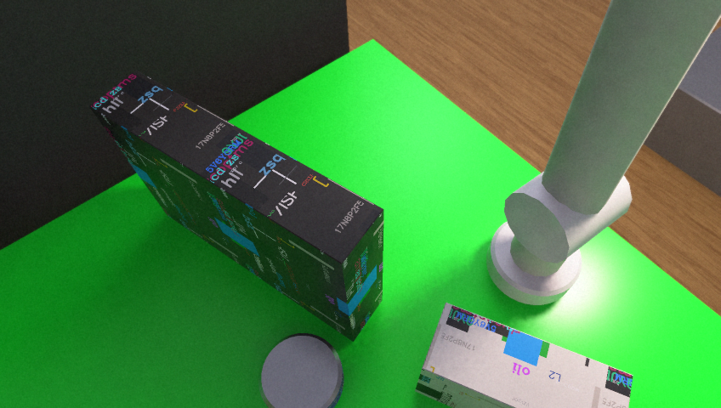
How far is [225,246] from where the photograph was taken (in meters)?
0.56

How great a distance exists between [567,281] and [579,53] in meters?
1.39

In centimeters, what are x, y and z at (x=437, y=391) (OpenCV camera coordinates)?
(7.4, 18.1, 47.2)

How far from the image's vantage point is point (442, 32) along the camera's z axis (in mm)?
1752

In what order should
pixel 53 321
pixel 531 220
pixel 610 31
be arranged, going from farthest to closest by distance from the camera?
pixel 53 321
pixel 531 220
pixel 610 31

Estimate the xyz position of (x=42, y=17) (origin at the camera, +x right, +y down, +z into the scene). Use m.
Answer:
(-0.355, -0.209, 0.548)

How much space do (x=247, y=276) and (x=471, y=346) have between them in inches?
11.02

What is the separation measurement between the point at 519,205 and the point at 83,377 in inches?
19.26

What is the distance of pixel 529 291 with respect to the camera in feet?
1.74

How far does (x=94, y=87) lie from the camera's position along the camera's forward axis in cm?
64.3

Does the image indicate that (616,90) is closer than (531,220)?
Yes

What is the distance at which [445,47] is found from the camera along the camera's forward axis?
1.71 m

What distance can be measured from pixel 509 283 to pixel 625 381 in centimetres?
14.9

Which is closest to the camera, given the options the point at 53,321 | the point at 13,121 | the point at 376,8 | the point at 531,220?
the point at 531,220

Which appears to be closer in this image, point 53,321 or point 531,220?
point 531,220

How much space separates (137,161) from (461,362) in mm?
380

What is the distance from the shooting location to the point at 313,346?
1.654 feet

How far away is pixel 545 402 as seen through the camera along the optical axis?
41.1cm

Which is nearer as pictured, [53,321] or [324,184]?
[324,184]

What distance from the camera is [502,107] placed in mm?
1555

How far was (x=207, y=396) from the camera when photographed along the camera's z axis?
51.5cm

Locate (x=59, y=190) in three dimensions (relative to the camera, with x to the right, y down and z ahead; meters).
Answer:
(-0.438, -0.019, 0.714)

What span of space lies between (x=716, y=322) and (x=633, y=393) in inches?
5.23
